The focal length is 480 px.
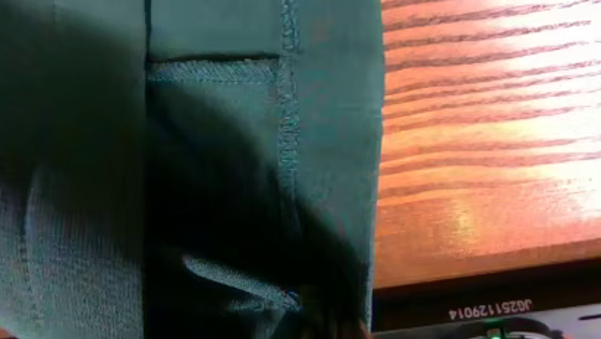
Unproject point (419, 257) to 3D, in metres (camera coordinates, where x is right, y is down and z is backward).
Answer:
(0.066, 0.048, -0.260)

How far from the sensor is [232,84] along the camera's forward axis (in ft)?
0.479

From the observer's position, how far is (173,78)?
0.150 metres

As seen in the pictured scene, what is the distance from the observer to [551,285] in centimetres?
26.2

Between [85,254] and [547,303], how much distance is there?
229 mm

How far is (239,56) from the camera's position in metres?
0.142

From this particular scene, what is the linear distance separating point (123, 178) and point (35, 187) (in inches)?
1.08

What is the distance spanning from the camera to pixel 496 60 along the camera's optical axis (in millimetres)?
162

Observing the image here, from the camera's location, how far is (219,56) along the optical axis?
0.144 meters

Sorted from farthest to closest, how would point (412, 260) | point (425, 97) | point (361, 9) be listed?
1. point (412, 260)
2. point (425, 97)
3. point (361, 9)

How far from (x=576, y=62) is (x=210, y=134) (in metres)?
0.131

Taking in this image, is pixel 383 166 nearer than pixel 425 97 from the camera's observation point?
No

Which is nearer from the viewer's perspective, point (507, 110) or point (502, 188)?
point (507, 110)

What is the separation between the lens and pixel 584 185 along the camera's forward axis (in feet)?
0.700

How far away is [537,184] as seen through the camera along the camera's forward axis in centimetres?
21.3

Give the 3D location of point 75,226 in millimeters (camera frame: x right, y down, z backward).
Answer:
(-68, 17, -149)

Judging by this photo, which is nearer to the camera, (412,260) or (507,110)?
(507,110)

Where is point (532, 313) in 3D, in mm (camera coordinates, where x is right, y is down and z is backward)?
(125, 77, -251)

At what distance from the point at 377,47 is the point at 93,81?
90 millimetres

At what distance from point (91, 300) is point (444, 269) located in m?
0.190

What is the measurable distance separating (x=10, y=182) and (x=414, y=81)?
138 mm

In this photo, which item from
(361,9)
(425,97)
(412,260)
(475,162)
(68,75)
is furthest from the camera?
(412,260)

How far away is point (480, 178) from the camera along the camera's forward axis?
0.689ft
